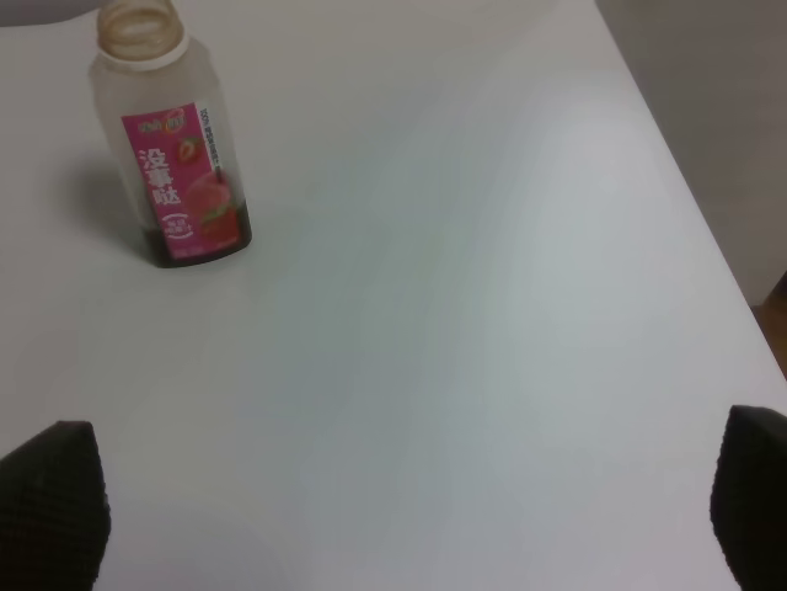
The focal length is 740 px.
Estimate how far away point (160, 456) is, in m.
0.357
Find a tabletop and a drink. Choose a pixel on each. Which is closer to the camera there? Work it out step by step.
Tabletop: pixel (492, 308), depth: about 41.9 cm
Drink: pixel (172, 154), depth: about 37.3 cm
Comparison: 37.3 < 41.9
Closer: drink
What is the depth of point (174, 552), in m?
0.328
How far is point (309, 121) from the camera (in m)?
0.520
